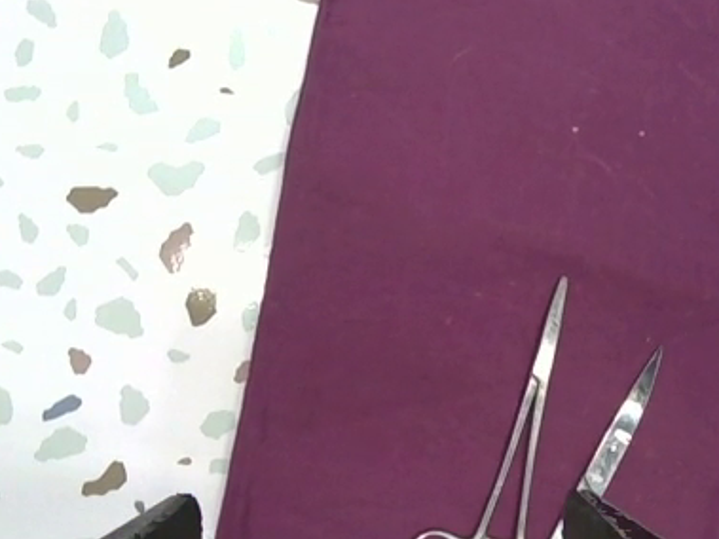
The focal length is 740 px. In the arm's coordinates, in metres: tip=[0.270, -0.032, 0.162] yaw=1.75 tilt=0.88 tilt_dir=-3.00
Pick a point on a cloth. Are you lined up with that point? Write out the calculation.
Cloth: pixel (625, 109)
Where the gripper would land if lowered vertically: (382, 457)
Gap right in the image ≈ 0.102 m
Gap up in the image ≈ 0.146 m
Image right, in the arm's axes = (cos(yaw), sin(yaw)) = (cos(1.75), sin(1.75)) = (-0.178, 0.984)
Image up, in the arm's axes = (-sin(yaw), cos(yaw)) = (-0.984, -0.178)
Move = gap right × image right + gap up × image up = 0.102 × (-0.178, 0.984) + 0.146 × (-0.984, -0.178) = (-0.162, 0.074) m
Goal = tip + move = (0.270, -0.032) + (-0.162, 0.074) = (0.108, 0.042) m
Distance to move = √((-0.162)² + 0.074²) = 0.178 m
Lined up (within 0.02 m)? 0.178 ≥ 0.02, so no
